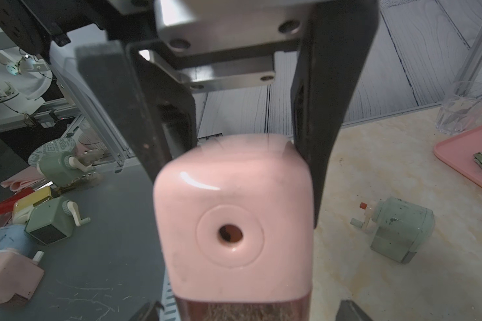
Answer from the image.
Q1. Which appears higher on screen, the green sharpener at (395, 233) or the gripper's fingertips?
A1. The green sharpener at (395, 233) is higher in the photo.

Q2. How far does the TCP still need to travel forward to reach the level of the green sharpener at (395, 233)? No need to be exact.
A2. About 19 centimeters, forward only.

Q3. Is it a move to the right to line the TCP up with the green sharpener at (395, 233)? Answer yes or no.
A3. Yes.

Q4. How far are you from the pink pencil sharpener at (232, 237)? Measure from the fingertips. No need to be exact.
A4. roughly 4 centimeters

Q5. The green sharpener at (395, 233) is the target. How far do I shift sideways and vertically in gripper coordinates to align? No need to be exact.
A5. The gripper should go 20 centimeters to the right and 11 centimeters down.

